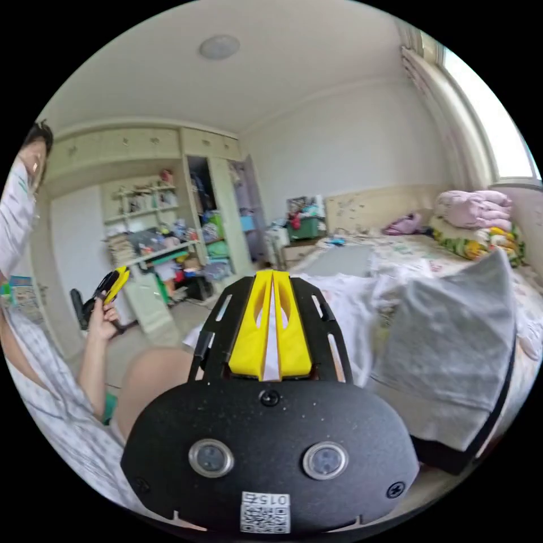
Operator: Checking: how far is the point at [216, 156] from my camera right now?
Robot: The distance from the camera to the point at [216, 156] is 2.19 meters.
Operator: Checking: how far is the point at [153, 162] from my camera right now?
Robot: The distance from the camera to the point at [153, 162] is 1.58 meters.
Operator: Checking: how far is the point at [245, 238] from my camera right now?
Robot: The distance from the camera to the point at [245, 238] is 3.11 meters.
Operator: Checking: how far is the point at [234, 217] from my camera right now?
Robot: The distance from the camera to the point at [234, 217] is 2.60 meters.
